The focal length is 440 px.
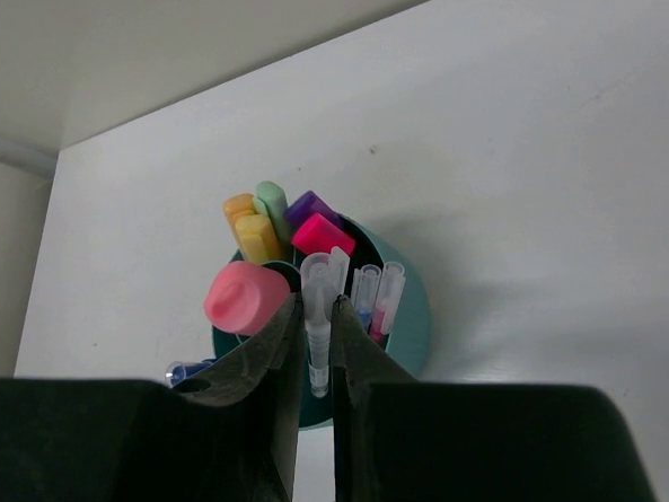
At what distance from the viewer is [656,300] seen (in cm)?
27.5

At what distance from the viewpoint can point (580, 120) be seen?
0.324 metres

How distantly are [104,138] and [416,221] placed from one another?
1.752 feet

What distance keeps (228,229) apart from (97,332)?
237mm

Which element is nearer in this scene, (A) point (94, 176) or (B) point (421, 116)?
(B) point (421, 116)

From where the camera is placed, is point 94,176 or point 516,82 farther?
point 94,176

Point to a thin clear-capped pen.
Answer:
(316, 275)

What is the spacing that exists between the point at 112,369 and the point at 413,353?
1.314 ft

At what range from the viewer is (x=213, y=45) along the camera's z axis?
49.0 centimetres

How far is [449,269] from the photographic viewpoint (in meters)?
0.348

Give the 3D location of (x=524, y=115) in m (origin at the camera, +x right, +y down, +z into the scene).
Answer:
(0.150, -0.107, 0.347)

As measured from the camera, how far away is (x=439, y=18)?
0.409 m

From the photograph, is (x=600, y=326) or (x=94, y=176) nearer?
(x=600, y=326)

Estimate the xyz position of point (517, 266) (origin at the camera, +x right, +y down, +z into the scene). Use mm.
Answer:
(134, 11, 323)

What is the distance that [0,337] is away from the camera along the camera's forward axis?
67.4cm

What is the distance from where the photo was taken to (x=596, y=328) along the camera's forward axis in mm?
287

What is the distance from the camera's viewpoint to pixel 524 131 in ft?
1.128

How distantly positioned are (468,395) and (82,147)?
0.798 m
